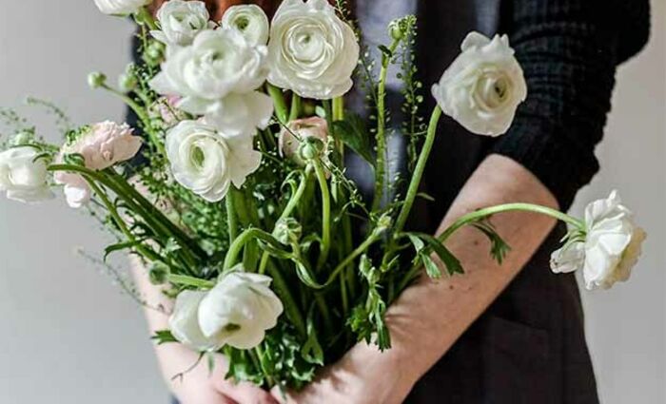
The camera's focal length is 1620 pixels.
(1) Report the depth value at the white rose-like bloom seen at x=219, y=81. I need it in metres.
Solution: About 1.191 metres.
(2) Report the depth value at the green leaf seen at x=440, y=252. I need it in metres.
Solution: About 1.431 metres.
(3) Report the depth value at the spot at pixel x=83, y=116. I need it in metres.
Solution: About 1.975 metres.
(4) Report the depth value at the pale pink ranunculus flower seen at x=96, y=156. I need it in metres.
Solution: About 1.394 metres.
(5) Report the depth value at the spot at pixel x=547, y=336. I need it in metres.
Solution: About 1.626 metres.
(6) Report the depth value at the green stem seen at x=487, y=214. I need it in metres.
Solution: About 1.415 metres.
